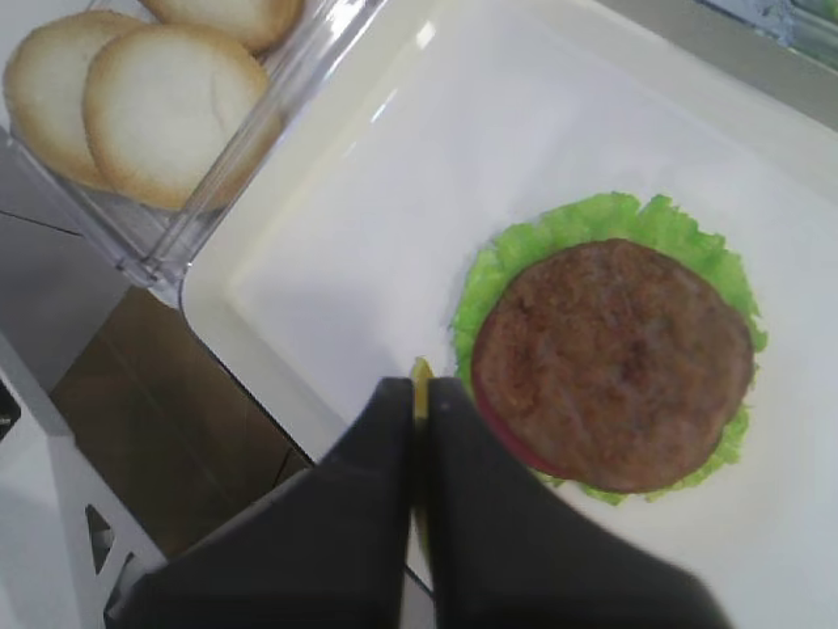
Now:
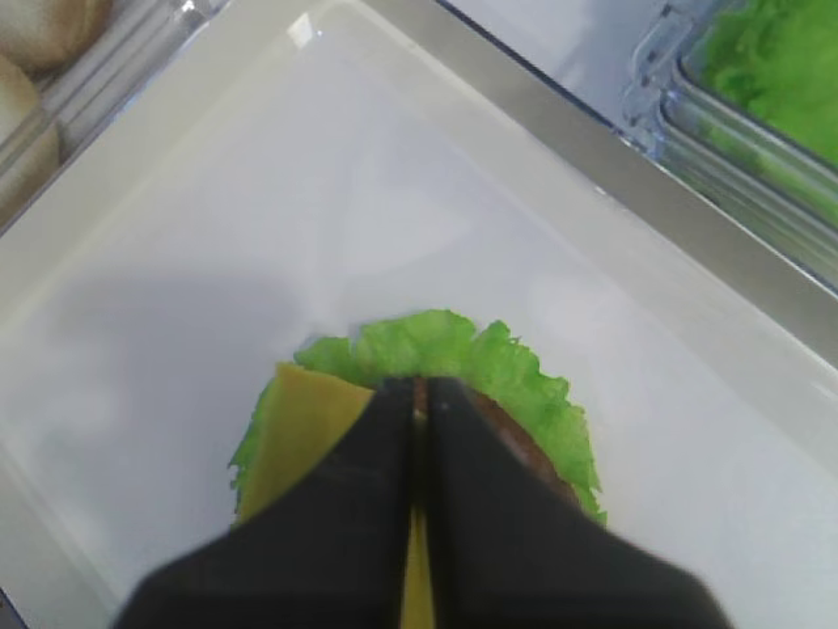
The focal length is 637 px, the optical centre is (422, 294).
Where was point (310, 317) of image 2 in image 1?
[492, 220]
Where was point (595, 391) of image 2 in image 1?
[746, 249]
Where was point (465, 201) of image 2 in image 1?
[615, 108]
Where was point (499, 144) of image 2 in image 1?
[641, 56]
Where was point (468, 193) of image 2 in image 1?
[617, 101]
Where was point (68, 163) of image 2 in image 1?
[293, 120]
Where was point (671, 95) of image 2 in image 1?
out of view
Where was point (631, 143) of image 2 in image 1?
[764, 33]
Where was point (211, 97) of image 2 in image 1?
[392, 55]
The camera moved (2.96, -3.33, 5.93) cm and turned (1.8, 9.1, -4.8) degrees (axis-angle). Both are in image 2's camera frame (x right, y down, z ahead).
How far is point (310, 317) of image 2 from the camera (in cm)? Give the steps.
Match in image 1: (492, 220)
Lens distortion: small
Corrected for the turn = (492, 220) rotated by (-1.8, -9.1, 4.8) degrees = (396, 242)
Parallax in x = 396 - 310 = 86 px
Pixels from centre = 396 - 422 = -26 px
Depth = (focal length * move right - pixels from centre * move ahead) / parallax = (637 * 2.96 - (-26) * 5.93) / 86 = (1885.52 - (-154.18)) / 86 = 2039.7 / 86 = 23.7 cm
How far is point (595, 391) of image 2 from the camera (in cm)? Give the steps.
Match in image 1: (746, 249)
Lens distortion: small
Corrected for the turn = (746, 249) rotated by (-1.8, -9.1, 4.8) degrees = (629, 293)
Parallax in y = 293 - 391 = -98 px
Pixels from centre = 293 - 294 = -1 px
Depth = (focal length * move down - pixels from centre * move ahead) / parallax = (637 * (-3.33) - (-1) * 5.93) / (-98) = (-2121.21 - (-5.93)) / (-98) = -2115.28 / (-98) = 21.6 cm
